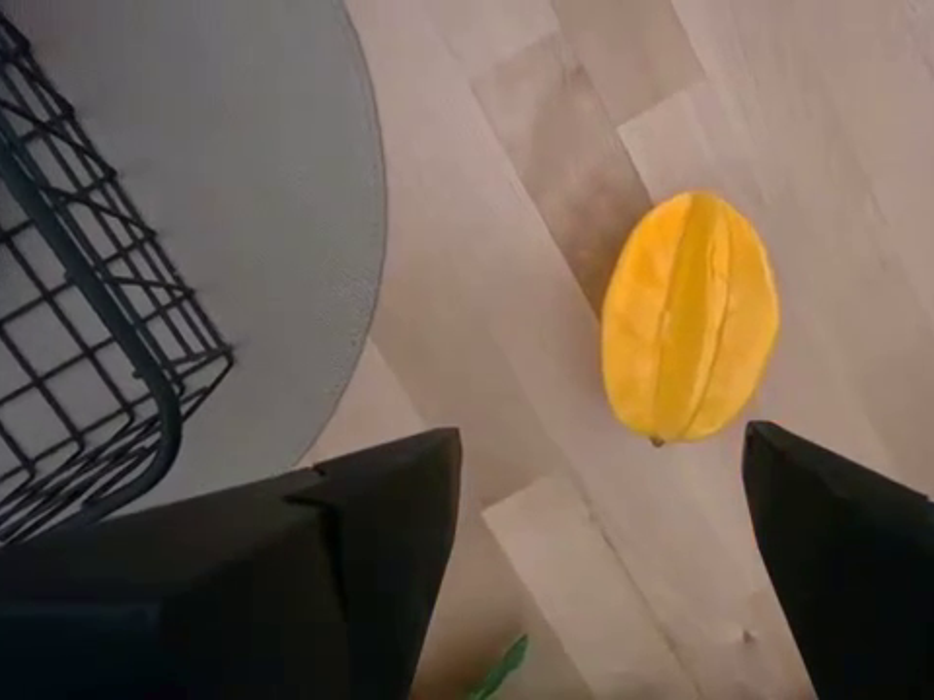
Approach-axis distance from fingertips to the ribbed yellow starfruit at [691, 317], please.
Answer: 5.1 in from the fingertips.
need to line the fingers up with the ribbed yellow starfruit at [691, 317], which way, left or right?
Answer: I'm going with right.
